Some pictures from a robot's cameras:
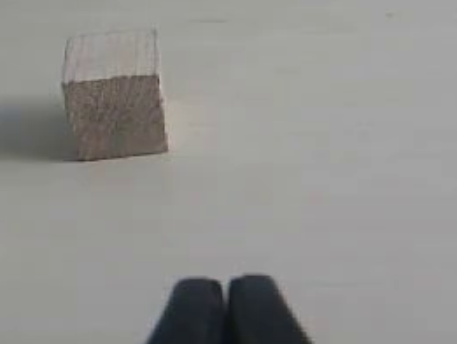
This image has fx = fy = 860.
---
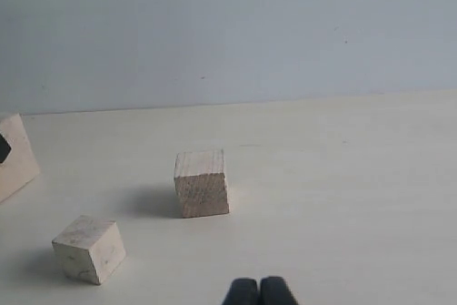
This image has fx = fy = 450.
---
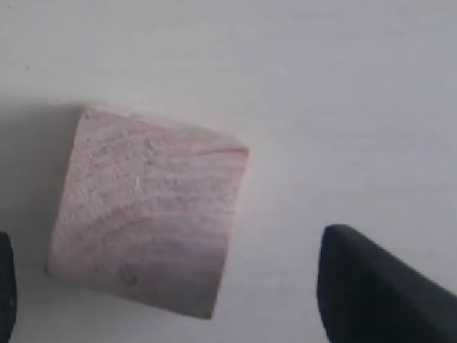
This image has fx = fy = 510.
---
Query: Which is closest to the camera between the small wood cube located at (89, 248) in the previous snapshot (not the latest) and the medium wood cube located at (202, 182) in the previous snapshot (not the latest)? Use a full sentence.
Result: Of the small wood cube located at (89, 248) in the previous snapshot (not the latest) and the medium wood cube located at (202, 182) in the previous snapshot (not the latest), the camera is closer to the small wood cube.
